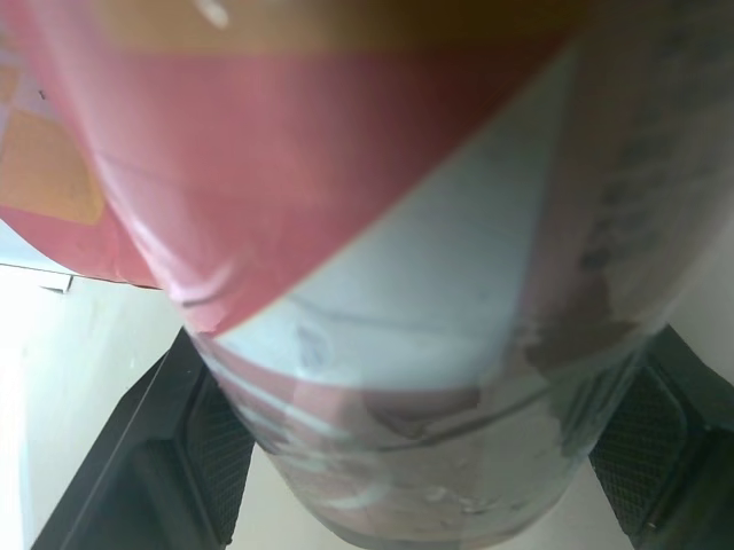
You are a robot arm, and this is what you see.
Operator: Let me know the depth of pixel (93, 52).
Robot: 5.1 centimetres.
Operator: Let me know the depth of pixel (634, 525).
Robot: 6.6 centimetres.
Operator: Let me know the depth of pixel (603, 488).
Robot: 7.3 centimetres.
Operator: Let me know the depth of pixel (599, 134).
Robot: 4.7 centimetres.
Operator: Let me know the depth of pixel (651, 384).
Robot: 6.3 centimetres.
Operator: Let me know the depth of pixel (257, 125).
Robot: 4.6 centimetres.
